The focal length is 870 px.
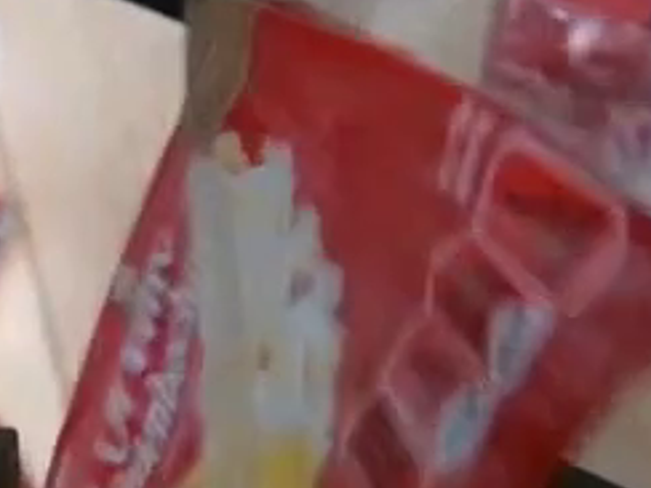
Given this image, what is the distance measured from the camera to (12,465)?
92mm

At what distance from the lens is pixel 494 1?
0.556ft

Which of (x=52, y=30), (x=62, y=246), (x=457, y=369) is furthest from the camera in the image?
(x=52, y=30)

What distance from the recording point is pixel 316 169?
0.10 m

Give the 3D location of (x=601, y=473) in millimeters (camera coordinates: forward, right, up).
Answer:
(147, 43, -37)

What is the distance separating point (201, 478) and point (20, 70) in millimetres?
196

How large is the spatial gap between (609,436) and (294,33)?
0.277 ft

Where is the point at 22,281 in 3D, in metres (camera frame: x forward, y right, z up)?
(0.251, -0.092, -0.011)

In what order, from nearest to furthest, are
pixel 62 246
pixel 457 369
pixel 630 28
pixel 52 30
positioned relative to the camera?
pixel 457 369, pixel 630 28, pixel 62 246, pixel 52 30

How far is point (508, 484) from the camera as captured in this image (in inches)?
3.41

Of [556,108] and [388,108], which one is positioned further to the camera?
[556,108]

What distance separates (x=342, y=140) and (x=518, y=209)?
0.080ft

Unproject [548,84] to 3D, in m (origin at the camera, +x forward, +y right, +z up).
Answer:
(0.158, 0.036, 0.026)

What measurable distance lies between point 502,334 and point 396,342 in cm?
1.3

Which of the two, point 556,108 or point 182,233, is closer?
point 182,233

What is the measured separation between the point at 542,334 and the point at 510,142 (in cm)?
1.8

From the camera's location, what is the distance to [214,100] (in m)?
0.12

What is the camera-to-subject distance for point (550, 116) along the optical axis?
15.6 cm

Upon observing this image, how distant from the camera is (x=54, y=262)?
0.24 m

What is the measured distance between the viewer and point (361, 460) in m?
0.10

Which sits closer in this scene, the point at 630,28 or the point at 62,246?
the point at 630,28

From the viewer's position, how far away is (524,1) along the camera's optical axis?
0.16 m
